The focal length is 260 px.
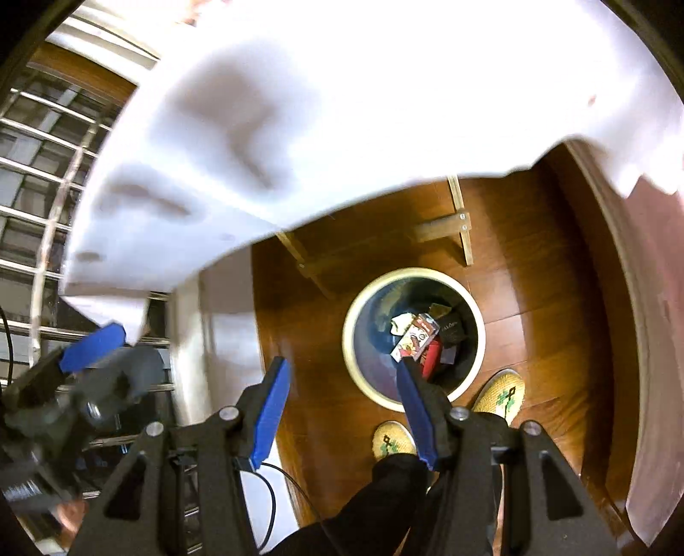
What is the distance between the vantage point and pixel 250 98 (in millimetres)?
75

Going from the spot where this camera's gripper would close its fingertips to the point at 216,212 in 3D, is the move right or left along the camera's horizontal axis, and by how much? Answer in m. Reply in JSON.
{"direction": "left", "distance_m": 0.080}

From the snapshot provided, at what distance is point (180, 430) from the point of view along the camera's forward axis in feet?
0.226

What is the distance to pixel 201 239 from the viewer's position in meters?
0.174

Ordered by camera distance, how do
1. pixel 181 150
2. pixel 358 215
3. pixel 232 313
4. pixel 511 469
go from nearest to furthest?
pixel 511 469, pixel 181 150, pixel 232 313, pixel 358 215

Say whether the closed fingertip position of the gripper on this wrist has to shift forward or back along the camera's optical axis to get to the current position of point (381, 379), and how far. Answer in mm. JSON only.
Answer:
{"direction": "forward", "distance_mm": 348}

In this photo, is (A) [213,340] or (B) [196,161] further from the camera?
(A) [213,340]

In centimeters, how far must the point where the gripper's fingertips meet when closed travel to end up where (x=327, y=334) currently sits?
61.8

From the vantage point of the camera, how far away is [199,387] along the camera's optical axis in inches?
20.66

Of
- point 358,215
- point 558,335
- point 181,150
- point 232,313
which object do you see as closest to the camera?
point 181,150

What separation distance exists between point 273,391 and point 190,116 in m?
0.117

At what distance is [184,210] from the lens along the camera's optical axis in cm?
13.4

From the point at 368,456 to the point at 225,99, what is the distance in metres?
0.789

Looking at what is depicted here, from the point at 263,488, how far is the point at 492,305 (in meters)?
0.830

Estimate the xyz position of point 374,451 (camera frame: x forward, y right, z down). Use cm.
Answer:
(59.5, 8.3, 41.0)

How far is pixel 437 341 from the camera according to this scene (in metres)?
0.523

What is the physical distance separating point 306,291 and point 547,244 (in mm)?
702

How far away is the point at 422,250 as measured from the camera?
656 mm

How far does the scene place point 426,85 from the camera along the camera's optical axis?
0.077 m

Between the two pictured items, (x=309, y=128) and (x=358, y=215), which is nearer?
(x=309, y=128)

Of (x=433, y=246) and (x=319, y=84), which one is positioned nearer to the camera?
(x=319, y=84)

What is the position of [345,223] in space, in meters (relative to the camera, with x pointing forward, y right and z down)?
(0.772, 0.009, -0.215)

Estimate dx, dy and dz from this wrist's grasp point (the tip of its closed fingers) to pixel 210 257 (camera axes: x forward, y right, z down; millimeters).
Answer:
(80, -118, -69)

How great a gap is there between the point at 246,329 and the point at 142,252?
1.896 feet

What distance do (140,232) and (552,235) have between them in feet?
2.581

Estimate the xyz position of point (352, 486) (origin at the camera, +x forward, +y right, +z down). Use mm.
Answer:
(642, 31, 587)

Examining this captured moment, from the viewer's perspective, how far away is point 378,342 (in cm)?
55.5
